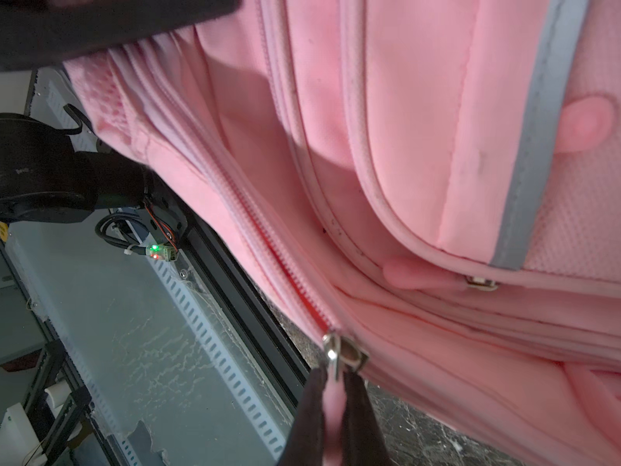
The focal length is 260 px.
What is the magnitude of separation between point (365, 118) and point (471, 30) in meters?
0.038

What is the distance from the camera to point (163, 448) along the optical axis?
466 mm

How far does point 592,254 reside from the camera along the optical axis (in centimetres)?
7.6

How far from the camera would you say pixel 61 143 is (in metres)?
0.270

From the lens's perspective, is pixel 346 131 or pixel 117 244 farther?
pixel 117 244

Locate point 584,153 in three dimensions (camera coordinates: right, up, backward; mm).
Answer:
(81, 22, -69)

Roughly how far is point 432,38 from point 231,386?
0.398 m

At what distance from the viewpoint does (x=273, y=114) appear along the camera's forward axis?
0.357 feet

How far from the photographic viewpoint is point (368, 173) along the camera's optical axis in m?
0.096

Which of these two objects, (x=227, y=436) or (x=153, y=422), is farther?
(x=153, y=422)

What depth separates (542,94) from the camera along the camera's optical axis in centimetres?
6.8

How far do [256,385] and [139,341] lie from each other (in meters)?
0.240

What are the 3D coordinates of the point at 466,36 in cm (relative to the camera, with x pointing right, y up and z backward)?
(4.7, 5.5, -7.4)

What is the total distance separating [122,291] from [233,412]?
0.849ft

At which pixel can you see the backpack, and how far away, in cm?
(406, 121), 8.5 cm

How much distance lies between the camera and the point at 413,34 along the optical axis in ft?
0.254

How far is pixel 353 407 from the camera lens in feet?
0.234

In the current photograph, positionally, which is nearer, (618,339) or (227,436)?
(618,339)
